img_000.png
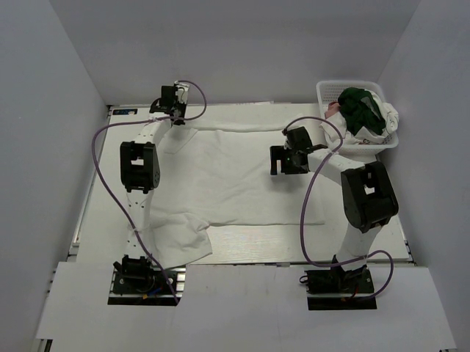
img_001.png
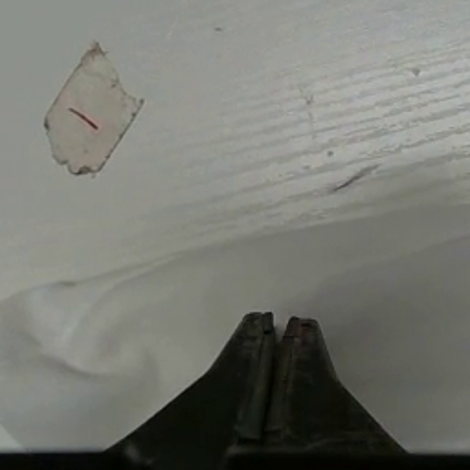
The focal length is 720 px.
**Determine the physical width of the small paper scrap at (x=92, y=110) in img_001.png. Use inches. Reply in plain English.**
About 0.8 inches across.

